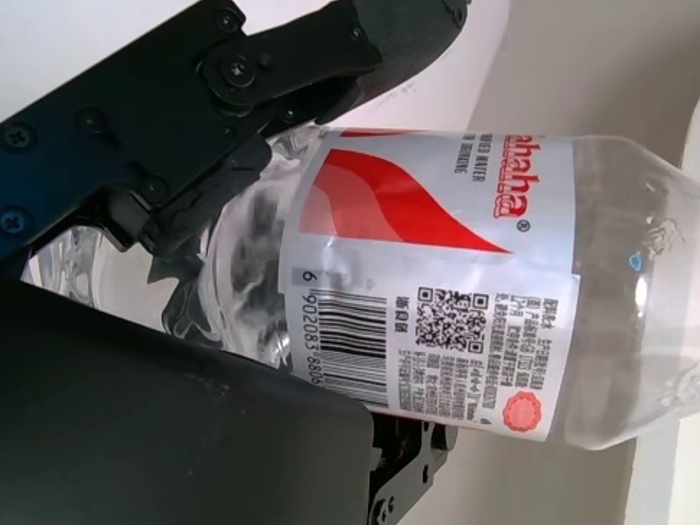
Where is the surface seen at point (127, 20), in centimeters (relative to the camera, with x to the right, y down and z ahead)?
(-9.8, -10.6, 24.5)

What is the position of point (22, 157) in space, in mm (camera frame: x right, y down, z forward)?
(-41, -13, 70)

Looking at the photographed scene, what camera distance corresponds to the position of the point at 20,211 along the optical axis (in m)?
0.069

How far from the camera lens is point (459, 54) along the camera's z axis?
0.675 m

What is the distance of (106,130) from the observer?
75 millimetres

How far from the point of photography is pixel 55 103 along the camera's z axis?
0.238 feet

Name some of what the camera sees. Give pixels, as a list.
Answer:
- bottle (510, 294)

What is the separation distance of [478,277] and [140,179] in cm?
5.1

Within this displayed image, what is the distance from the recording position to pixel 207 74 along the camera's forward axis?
3.21 inches

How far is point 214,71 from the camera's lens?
82mm

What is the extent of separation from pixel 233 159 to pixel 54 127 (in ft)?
0.080

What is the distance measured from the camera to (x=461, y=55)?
2.219ft

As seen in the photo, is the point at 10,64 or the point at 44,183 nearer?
the point at 44,183

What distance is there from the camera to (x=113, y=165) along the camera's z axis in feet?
0.245

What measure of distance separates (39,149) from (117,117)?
11 mm
